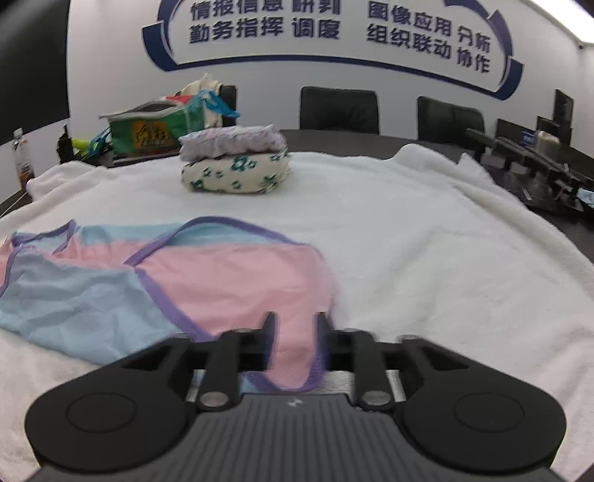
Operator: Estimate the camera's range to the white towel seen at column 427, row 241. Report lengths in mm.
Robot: Approximately 312 mm.
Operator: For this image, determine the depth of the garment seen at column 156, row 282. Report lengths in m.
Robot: Approximately 0.227 m.
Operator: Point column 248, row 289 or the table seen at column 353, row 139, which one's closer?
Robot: Point column 248, row 289.
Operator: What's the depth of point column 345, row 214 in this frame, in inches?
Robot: Approximately 14.4 in.
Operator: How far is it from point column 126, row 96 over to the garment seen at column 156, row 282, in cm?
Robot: Approximately 297.0 cm.
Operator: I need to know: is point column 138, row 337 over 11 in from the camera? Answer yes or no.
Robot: No.
